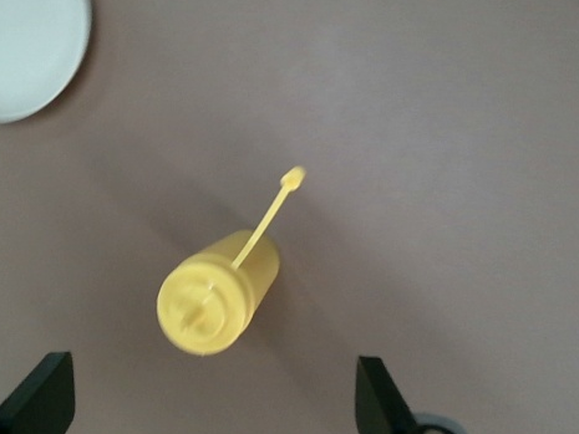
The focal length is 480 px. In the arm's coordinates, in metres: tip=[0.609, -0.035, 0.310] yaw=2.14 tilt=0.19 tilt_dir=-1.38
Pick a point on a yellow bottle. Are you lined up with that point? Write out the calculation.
Yellow bottle: at (211, 296)
Going straight down, the gripper lands at: (293, 239)
Error right in the image ~ -0.038 m
Error up in the image ~ -0.013 m
Image right, in the arm's axes = (cos(yaw), sin(yaw)) = (cos(2.14), sin(2.14)) = (-0.539, 0.842)
Image up, in the arm's axes = (-sin(yaw), cos(yaw)) = (-0.842, -0.539)
Move = error right * image right + error up * image up = -0.038 * (-0.539, 0.842) + (-0.013) * (-0.842, -0.539) = (0.031, -0.025) m
New position = tip + move = (0.609, -0.035) + (0.031, -0.025) = (0.640, -0.060) m
Distance to move = sqrt(0.031**2 + (-0.025)**2) = 0.040 m
Lined up (within 0.02 m)? 0.040 >= 0.02, so no
